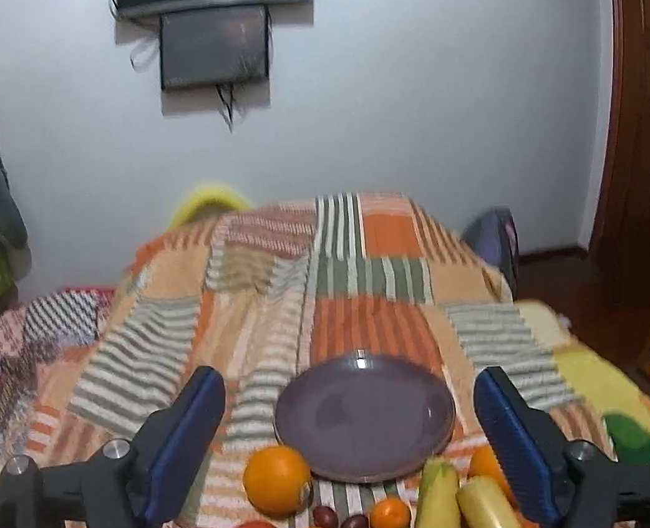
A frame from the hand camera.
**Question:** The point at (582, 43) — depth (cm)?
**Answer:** 150.5

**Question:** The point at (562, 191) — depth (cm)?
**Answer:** 187.5

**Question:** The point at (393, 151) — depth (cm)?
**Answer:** 155.1

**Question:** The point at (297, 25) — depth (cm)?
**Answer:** 124.7

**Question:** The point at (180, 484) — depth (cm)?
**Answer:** 8.2

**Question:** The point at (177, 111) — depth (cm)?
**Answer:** 128.1

